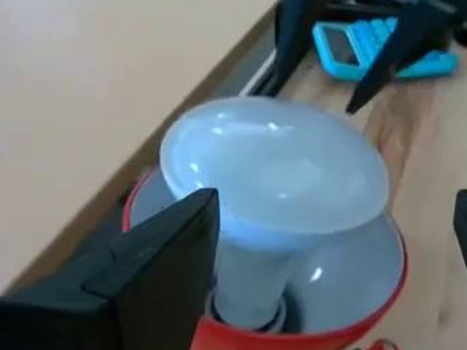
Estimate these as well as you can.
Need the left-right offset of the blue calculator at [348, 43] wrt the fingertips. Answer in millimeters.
46 millimeters to the right
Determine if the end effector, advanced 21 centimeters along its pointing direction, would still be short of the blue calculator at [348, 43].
yes
